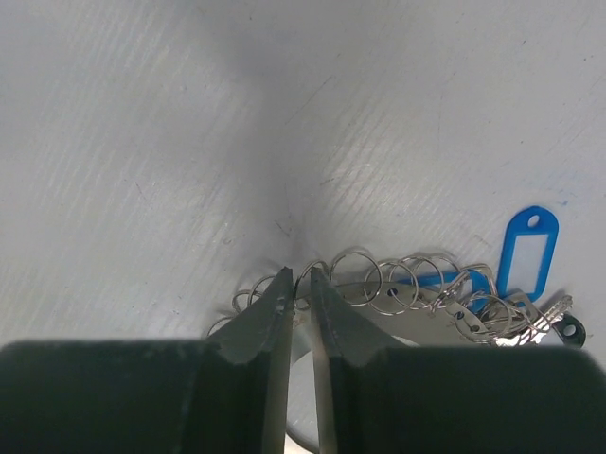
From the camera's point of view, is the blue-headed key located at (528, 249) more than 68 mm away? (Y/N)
Y
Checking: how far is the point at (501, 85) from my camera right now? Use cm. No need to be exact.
I'd estimate 14 cm.
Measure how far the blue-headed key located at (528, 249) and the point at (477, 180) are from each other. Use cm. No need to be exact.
About 4 cm apart.
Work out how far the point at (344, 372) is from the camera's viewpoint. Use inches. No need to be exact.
Estimated at 2 in.
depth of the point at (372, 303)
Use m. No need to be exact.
About 0.17 m.
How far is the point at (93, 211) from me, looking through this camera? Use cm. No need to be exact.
Looks like 14 cm.
